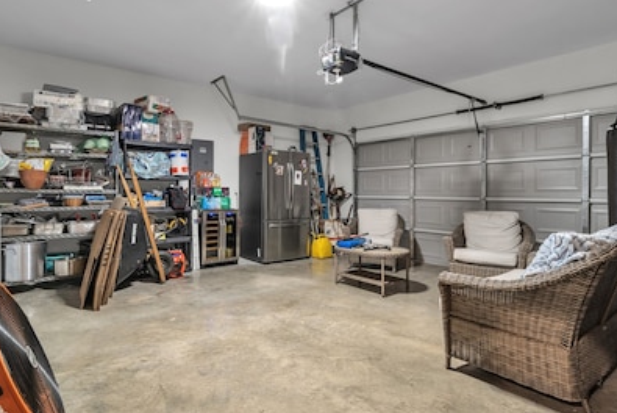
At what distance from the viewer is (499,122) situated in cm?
504

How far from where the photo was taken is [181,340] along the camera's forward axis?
272cm

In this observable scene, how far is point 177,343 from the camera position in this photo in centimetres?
267

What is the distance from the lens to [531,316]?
193 centimetres

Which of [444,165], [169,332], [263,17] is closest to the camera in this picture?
[169,332]

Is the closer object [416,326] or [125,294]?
[416,326]

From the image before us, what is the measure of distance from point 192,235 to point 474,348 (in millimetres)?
4098

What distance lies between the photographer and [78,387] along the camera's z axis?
2.05 meters

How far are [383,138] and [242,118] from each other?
8.11 ft

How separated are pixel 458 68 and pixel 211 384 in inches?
187

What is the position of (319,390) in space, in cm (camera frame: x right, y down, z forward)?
(6, 102, 205)

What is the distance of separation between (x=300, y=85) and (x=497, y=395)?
480 cm

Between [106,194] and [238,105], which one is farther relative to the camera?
[238,105]

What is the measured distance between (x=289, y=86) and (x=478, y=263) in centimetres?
370

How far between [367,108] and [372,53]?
2458 mm

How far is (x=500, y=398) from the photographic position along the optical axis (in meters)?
1.98

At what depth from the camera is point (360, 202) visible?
275 inches

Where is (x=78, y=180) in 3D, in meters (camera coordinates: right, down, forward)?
(-2.76, -0.31, 4.31)

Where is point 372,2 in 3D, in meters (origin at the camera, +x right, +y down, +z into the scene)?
(0.55, -1.77, 3.17)

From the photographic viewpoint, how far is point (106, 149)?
4.44 metres

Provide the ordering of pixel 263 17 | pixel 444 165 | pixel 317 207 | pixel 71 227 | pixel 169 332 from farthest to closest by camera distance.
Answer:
pixel 317 207 → pixel 444 165 → pixel 71 227 → pixel 263 17 → pixel 169 332

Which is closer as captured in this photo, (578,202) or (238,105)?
(578,202)

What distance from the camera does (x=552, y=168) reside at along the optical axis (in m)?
4.60
